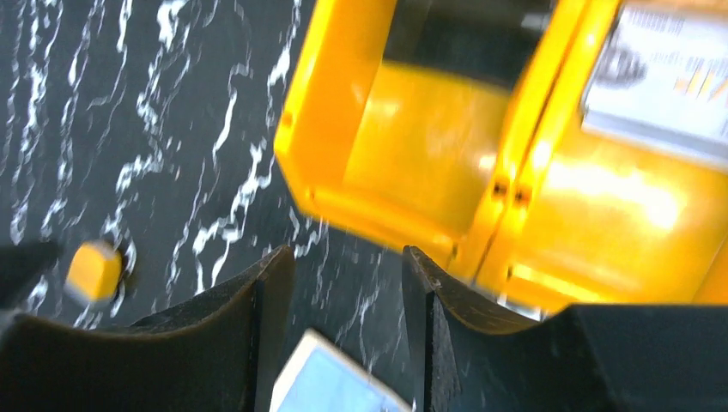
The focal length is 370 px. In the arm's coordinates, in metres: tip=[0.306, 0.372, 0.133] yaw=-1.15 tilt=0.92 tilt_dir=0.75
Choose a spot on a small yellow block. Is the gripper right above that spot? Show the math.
Small yellow block: pixel (94, 272)
Spot straight below the gripper: (414, 232)
Offset right in the image ~ -0.298 m
Offset up in the image ~ -0.044 m
Image right, in the arm's axes = (cos(yaw), sin(yaw)) = (cos(-1.15), sin(-1.15)) = (0.408, -0.913)
Image up, in the arm's axes = (-sin(yaw), cos(yaw)) = (0.913, 0.408)
Move = offset right * image right + offset up * image up = -0.298 * (0.408, -0.913) + (-0.044) * (0.913, 0.408) = (-0.162, 0.254) m
New position = tip + move = (0.306, 0.372) + (-0.162, 0.254) = (0.144, 0.626) m
Length of the move = sqrt((-0.162)**2 + 0.254**2) = 0.301 m
Lined up (within 0.02 m)? 0.301 >= 0.02, so no
